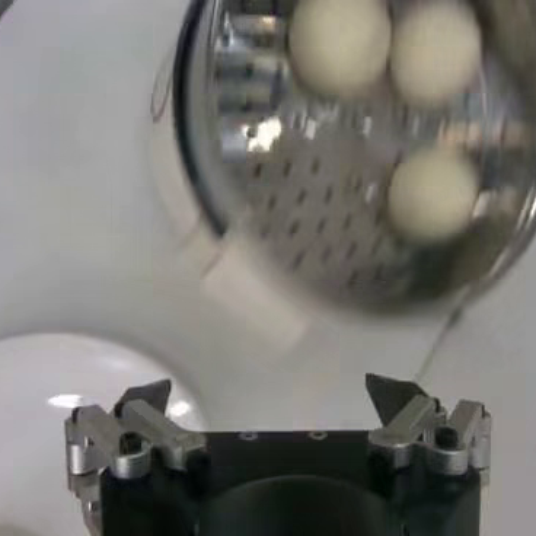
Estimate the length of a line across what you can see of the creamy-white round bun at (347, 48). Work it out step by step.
True span ~ 7.1 cm
Opposite edges: (290, 48), (388, 48)
Span in the image = 388 - 290 = 98 px
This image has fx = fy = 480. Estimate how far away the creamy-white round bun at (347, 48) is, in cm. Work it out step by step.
Distance from the camera = focal length * true span / span in the image = 480 * 7.1 / 98 = 34.8 cm
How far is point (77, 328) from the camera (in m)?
0.452
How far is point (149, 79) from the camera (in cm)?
45.5
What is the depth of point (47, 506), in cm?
45.2
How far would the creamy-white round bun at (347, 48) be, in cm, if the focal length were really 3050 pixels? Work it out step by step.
Distance from the camera = focal length * true span / span in the image = 3050 * 7.1 / 98 = 221.0 cm
